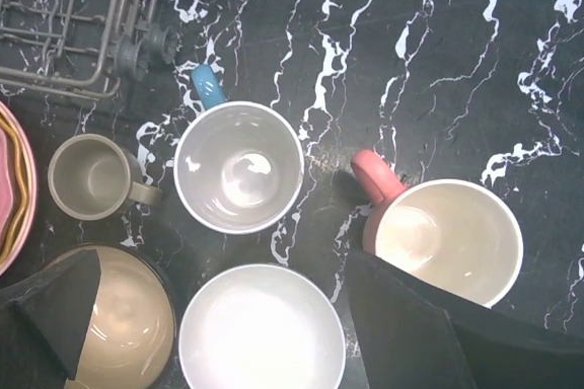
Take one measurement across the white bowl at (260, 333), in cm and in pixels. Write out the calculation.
True span ≈ 11.5 cm
Edges: (178, 348), (344, 348)
Apparent span = 344 - 178 = 166 px
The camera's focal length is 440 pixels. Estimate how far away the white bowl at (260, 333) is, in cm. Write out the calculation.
Depth = focal length * true span / apparent span = 440 * 11.5 / 166 = 30.5 cm
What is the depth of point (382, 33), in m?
0.36
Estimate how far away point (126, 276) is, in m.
0.33
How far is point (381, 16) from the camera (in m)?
0.36
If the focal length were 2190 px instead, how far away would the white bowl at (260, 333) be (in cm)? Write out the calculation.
Depth = focal length * true span / apparent span = 2190 * 11.5 / 166 = 151.7 cm
